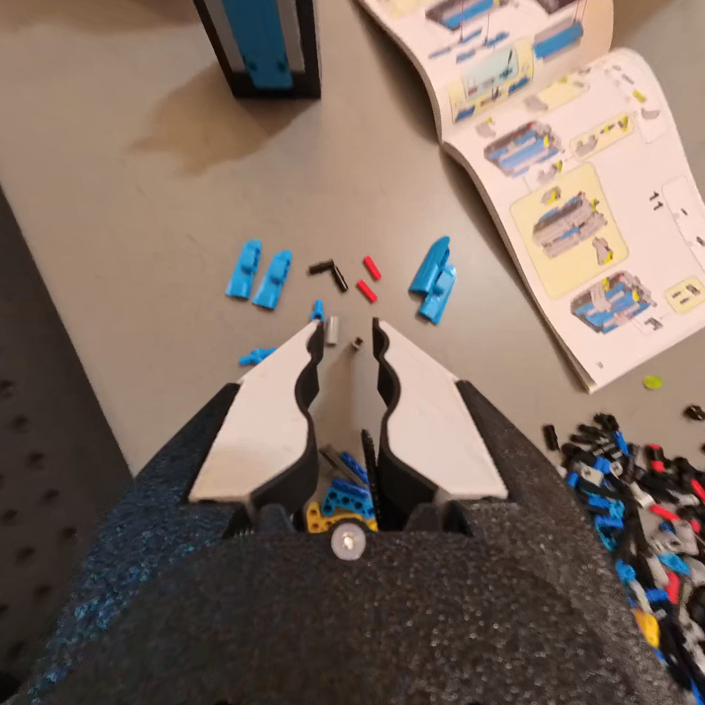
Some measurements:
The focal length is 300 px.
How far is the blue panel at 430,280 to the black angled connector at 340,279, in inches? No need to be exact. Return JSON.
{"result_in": 2}
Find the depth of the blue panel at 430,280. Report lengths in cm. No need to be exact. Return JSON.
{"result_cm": 18}
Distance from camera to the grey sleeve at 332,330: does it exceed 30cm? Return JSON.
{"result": false}
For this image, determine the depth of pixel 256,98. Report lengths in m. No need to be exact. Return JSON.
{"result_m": 0.19}
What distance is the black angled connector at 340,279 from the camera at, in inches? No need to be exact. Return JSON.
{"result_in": 7}
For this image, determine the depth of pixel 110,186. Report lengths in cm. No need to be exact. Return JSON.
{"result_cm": 19}
